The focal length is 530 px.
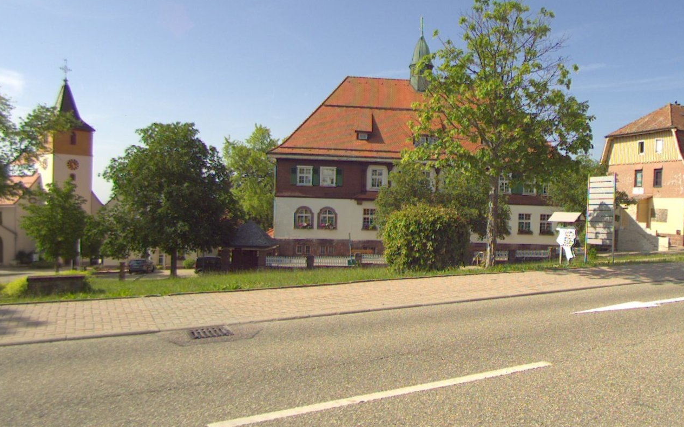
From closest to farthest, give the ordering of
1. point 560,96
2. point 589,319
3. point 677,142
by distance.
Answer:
point 589,319
point 560,96
point 677,142

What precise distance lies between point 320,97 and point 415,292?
4510 cm

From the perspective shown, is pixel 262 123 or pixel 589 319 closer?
pixel 589 319

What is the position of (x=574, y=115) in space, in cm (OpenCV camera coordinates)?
(522, -212, 1145)

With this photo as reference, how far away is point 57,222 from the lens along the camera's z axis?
166ft

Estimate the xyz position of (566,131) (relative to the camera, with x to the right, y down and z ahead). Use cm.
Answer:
(548, -193, 1245)

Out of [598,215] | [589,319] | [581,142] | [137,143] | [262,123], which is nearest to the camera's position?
[589,319]

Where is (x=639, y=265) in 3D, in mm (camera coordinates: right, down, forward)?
(8237, 1394, 13942)

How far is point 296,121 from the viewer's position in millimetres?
50581

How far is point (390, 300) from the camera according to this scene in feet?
28.2

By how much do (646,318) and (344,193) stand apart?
41834mm

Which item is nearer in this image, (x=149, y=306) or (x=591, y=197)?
(x=149, y=306)

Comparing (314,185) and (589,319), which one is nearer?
(589,319)

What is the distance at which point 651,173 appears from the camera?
50161 millimetres

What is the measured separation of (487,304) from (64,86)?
8552cm

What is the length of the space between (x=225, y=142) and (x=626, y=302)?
6054 centimetres

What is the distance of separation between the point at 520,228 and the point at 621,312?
42798 mm

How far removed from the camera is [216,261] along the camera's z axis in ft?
166

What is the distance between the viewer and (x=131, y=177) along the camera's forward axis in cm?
3768

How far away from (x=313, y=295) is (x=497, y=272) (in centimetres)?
489

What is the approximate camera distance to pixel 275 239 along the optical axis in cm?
4407

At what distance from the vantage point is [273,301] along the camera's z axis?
8.42 metres

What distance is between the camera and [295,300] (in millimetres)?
8730
